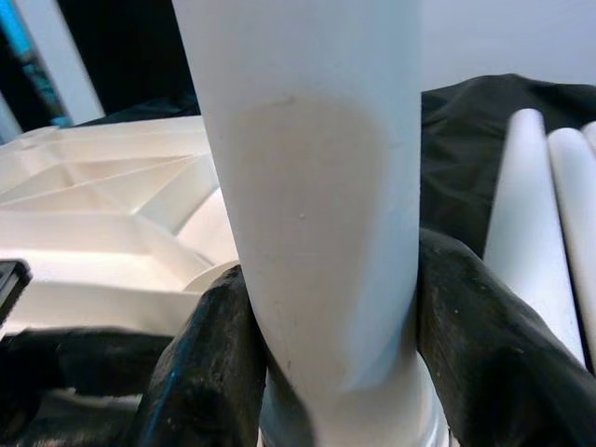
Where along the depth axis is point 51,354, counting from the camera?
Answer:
0.126 m
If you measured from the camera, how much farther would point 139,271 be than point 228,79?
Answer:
0.226 m
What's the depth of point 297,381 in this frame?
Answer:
0.072 m
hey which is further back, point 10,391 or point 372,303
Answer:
point 10,391
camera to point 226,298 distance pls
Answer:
0.070 m
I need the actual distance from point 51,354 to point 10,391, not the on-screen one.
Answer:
0.016 m
